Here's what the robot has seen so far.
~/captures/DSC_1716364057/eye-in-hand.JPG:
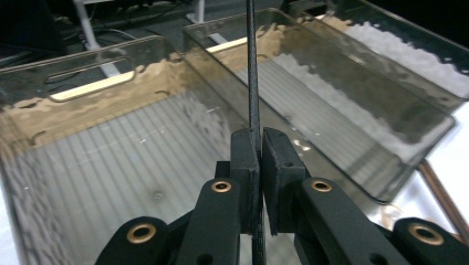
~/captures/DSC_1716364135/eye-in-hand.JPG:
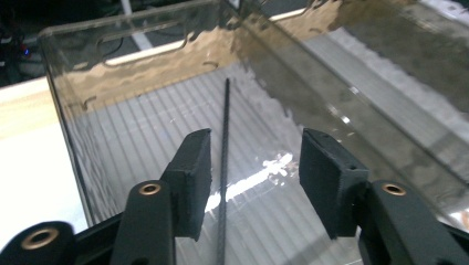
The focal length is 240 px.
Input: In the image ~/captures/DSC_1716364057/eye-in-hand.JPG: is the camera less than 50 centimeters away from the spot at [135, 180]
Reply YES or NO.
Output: YES
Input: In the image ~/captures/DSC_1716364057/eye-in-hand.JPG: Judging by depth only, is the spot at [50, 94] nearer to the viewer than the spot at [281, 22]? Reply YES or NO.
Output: YES
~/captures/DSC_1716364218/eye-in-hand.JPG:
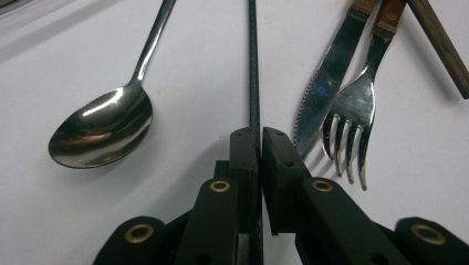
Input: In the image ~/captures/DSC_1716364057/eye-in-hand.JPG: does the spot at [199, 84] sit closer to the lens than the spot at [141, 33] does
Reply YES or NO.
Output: YES
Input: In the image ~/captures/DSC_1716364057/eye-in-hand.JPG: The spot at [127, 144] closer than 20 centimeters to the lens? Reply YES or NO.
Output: NO
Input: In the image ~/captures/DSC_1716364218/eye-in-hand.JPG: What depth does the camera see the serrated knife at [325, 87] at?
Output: 12.9 centimeters.
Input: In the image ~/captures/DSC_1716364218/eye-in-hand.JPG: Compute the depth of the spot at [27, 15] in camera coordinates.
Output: It's roughly 13.6 centimeters from the lens.
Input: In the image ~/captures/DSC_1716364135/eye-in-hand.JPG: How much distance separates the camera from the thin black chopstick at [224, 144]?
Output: I'd say 22.3 centimeters.
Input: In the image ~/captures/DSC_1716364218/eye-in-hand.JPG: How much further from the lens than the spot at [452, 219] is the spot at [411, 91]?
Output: Estimated 2.6 centimeters.
